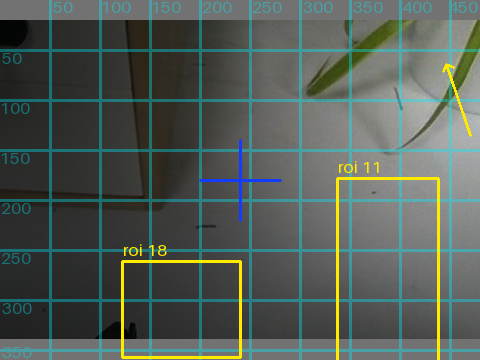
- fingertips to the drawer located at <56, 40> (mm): 280
